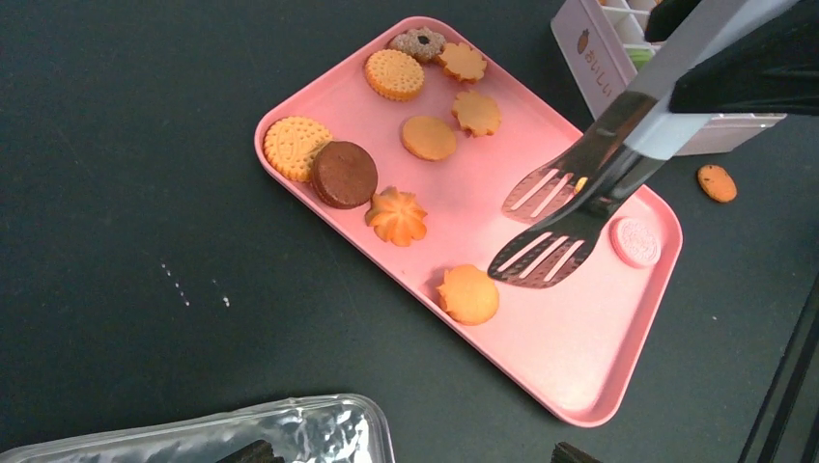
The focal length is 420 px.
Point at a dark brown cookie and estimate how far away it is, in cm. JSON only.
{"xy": [345, 173], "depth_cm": 26.9}
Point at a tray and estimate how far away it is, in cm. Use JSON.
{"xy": [561, 338], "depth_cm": 29.4}
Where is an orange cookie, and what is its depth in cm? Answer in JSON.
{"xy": [428, 135], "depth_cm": 32.0}
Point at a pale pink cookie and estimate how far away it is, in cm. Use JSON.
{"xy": [635, 243], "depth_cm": 34.2}
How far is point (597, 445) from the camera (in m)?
0.27
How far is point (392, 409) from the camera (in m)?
0.24
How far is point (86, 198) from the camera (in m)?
0.24
